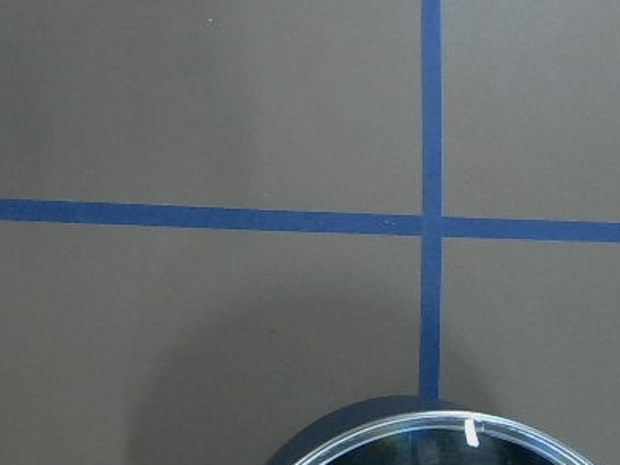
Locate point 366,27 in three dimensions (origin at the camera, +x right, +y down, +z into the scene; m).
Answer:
(0.028, -0.103, 0.364)

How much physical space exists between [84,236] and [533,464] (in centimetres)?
22.2

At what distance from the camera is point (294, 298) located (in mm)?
354

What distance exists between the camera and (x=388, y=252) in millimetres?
358

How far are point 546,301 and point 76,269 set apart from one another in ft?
0.74

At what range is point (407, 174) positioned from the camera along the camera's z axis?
0.36 m

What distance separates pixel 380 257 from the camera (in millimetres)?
357

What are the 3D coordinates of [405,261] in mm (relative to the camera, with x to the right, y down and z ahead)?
(47, 14, 358)

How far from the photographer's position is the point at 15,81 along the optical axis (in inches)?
14.03

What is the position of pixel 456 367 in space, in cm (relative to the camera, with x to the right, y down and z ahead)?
(7.1, 6.6, 35.5)

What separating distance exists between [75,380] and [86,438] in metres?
0.03

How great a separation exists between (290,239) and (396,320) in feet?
0.21

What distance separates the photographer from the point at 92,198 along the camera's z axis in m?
0.35

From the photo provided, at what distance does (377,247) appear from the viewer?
358mm

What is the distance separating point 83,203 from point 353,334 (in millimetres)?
141

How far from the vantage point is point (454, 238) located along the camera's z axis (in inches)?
14.14

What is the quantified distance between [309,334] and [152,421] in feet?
0.27

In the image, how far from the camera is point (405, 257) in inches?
14.09
